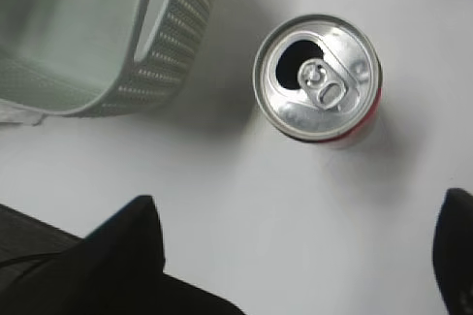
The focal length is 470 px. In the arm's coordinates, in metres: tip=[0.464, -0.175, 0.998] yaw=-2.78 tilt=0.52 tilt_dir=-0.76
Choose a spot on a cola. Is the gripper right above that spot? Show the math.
Cola: at (317, 81)
Spot straight below the gripper: (365, 180)
Error right in the image ≈ -0.008 m
Error up in the image ≈ 0.048 m
Image right, in the arm's axes = (cos(yaw), sin(yaw)) = (cos(-2.78), sin(-2.78)) = (-0.935, -0.354)
Image up, in the arm's axes = (-sin(yaw), cos(yaw)) = (0.354, -0.935)
Move = error right · image right + error up · image up = -0.008 · (-0.935, -0.354) + 0.048 · (0.354, -0.935) = (0.024, -0.042) m
Goal = tip + move = (0.464, -0.175) + (0.024, -0.042) = (0.488, -0.217) m
Length of the move = √(0.024² + (-0.042)²) = 0.048 m
Lined up (within 0.02 m)? 0.048 ≥ 0.02, so no
